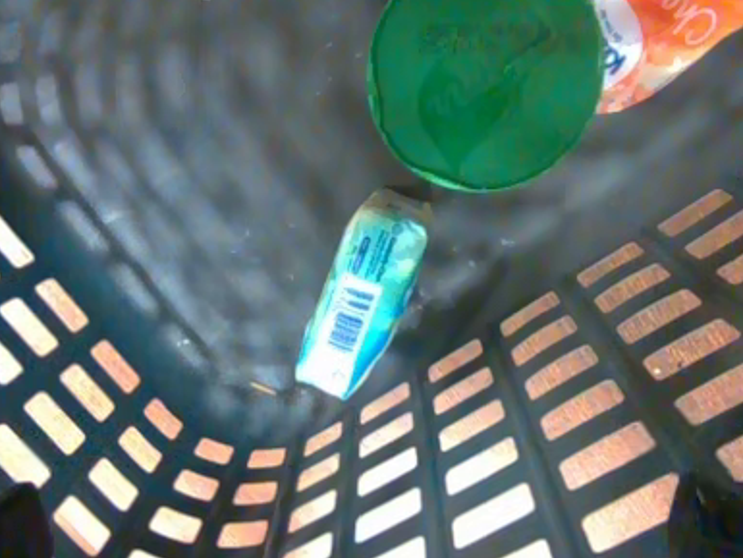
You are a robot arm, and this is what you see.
Q: How should I move — left/right, up/down — so the gripper aims at the green round lid? Measure in centimeters.
A: Right 3.5 cm; up 5.2 cm.
Q: In the image from the wrist camera, what shift lines the gripper up on the orange packet? Measure in centimeters.
A: Right 11.4 cm; up 6.8 cm.
Q: How far are the tips of the gripper jaws from the barcode? Measure in centimeters.
A: 13.6 cm.
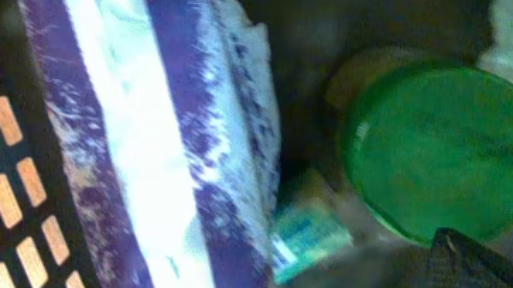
Q: How far are the tips of the gripper jaws from the green-lidded jar? Measure in centimeters.
A: 10.8 cm.
